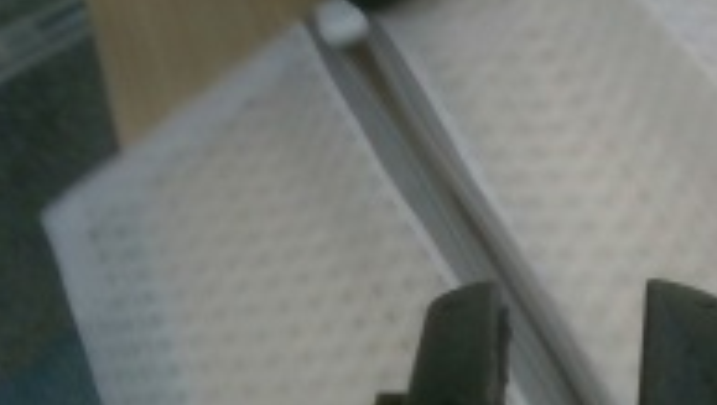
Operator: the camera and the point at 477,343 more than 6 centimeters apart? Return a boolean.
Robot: True
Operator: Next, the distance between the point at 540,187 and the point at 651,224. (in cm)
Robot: 2.8 centimeters
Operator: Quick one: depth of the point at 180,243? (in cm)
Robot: 20.8 centimeters
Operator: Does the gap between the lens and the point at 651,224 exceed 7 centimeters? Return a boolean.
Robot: True
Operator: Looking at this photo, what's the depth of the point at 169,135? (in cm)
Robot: 22.1 centimeters
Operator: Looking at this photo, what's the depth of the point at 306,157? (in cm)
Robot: 20.5 centimeters
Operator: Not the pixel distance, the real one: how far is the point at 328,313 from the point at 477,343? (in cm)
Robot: 10.2 centimeters
